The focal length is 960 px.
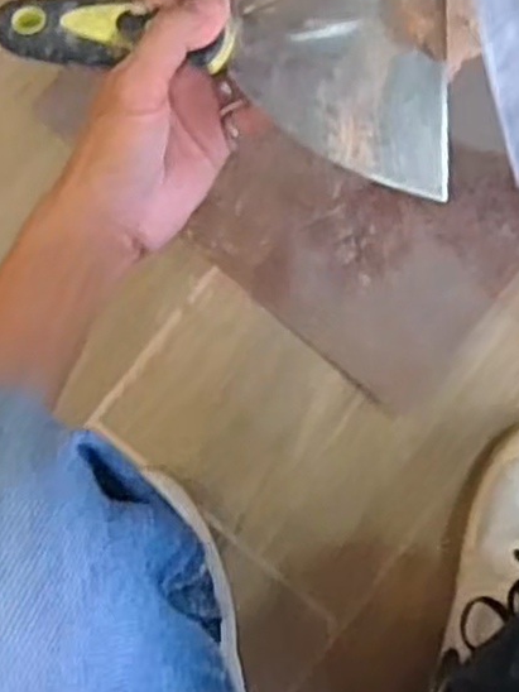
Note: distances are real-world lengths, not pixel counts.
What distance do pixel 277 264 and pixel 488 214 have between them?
0.457 feet

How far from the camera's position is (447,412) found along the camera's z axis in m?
0.62

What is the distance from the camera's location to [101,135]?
412 mm

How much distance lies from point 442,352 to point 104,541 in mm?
426

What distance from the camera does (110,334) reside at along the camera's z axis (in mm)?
616

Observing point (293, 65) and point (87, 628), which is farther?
point (293, 65)

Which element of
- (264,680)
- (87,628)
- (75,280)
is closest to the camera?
(87,628)

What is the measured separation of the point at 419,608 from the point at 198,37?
393 mm

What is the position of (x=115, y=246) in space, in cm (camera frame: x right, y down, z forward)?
(-6.6, -4.5, 43.6)

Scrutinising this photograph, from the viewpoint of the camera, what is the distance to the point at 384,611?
0.63 metres

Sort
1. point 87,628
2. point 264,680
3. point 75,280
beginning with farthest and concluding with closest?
1. point 264,680
2. point 75,280
3. point 87,628

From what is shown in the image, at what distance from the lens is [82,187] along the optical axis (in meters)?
0.42

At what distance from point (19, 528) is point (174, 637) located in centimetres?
6.1

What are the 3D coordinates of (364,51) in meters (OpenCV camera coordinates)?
(0.048, -0.135, 0.428)

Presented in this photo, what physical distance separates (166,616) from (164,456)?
37.5 cm

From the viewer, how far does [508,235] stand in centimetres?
61.6

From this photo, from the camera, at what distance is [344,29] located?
0.43 meters

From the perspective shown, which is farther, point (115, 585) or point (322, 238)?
point (322, 238)

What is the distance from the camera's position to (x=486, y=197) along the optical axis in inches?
24.01

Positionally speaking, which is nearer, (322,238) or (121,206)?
(121,206)

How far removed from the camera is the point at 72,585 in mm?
213

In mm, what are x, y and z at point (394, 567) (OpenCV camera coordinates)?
(85, 137, 628)

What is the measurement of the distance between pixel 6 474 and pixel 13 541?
0.054 feet
